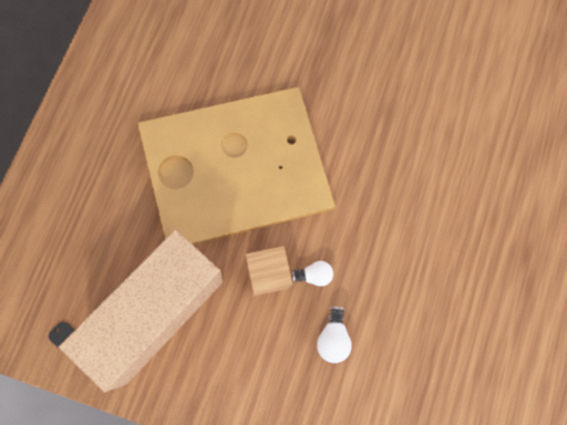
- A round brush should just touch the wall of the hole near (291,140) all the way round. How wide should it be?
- 1.1 cm
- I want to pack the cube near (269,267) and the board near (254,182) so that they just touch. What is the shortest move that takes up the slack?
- 2.9 cm
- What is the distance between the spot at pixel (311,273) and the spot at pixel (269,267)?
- 4.8 cm
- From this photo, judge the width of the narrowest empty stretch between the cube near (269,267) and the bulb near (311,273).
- 0.4 cm
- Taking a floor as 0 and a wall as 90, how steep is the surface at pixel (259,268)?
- 0°
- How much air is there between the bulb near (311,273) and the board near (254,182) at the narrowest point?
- 5.2 cm
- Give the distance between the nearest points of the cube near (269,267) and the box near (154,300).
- 2.8 cm
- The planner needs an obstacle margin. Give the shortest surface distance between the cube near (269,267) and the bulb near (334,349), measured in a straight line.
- 4.5 cm
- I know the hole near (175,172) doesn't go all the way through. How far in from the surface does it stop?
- 0.9 cm
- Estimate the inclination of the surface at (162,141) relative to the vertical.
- 90°
